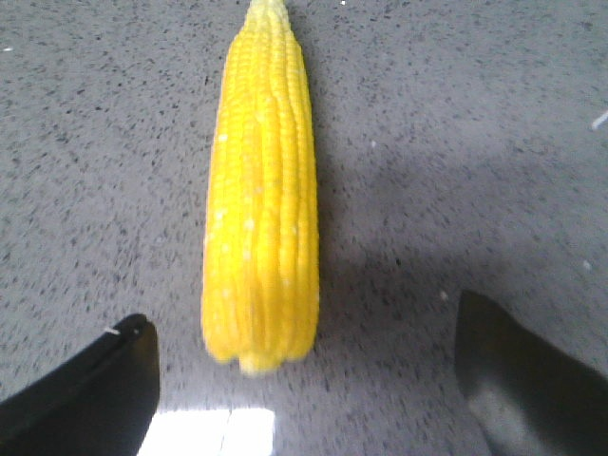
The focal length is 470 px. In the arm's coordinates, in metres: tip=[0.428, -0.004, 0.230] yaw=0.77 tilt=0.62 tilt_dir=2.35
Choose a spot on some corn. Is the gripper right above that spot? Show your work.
Corn: at (260, 263)
Where the gripper would land: (314, 344)
Error right in the picture ≈ -0.021 m
Error up in the picture ≈ 0.032 m
Picture right, in the arm's axes = (cos(yaw), sin(yaw)) = (cos(0.77), sin(0.77)) = (0.718, 0.696)
Picture up, in the arm's axes = (-sin(yaw), cos(yaw)) = (-0.696, 0.718)
Move = error right × picture right + error up × picture up = -0.021 × (0.718, 0.696) + 0.032 × (-0.696, 0.718) = (-0.037, 0.008) m
Target = tip + move = (0.428, -0.004) + (-0.037, 0.008) = (0.391, 0.004) m
Distance to move = √((-0.037)² + 0.008²) = 0.038 m
Lined up (within 0.02 m)? 0.038 ≥ 0.02, so no
